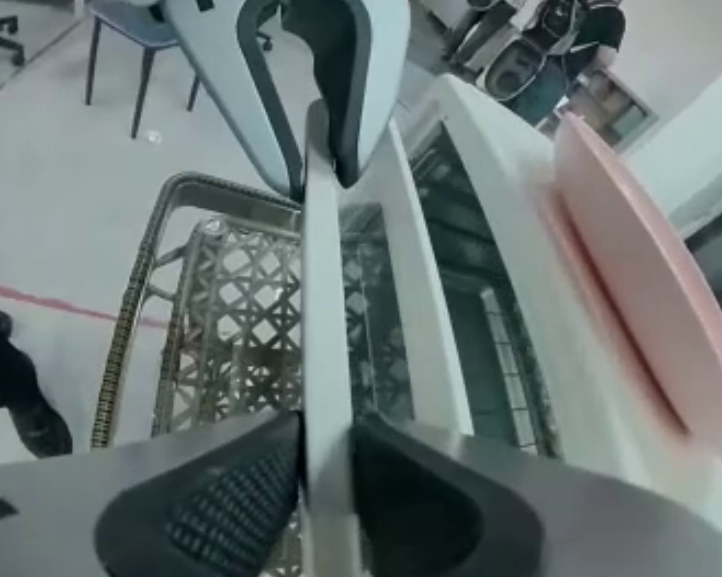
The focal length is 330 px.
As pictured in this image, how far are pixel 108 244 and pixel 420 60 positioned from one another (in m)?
2.924

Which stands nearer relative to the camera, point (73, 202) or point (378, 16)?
point (378, 16)

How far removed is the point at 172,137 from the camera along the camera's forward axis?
1.094 m

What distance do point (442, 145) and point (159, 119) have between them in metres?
1.343

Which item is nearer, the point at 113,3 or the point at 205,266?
the point at 205,266

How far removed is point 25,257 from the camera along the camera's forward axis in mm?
662

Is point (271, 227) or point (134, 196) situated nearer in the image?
point (271, 227)

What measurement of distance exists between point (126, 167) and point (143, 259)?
94.9 cm

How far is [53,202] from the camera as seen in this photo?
0.759 metres

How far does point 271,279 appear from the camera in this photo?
0.372m

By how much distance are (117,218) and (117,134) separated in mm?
394

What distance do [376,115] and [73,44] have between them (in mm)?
1943

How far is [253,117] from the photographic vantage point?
0.391 feet

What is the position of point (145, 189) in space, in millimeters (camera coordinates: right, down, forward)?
(-706, -318, 946)

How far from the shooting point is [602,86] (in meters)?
2.247

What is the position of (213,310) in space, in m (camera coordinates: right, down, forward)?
(-0.149, 0.024, 0.323)

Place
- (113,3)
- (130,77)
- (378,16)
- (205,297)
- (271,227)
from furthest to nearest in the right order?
(130,77) > (113,3) > (271,227) > (205,297) > (378,16)

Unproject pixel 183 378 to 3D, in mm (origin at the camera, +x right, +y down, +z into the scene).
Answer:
(-161, 85, 280)

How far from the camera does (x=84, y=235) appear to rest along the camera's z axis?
0.778m

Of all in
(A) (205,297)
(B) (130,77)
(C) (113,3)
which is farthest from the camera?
(B) (130,77)

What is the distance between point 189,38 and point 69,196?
109.8 cm

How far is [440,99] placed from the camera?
213mm

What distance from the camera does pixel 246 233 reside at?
0.383m
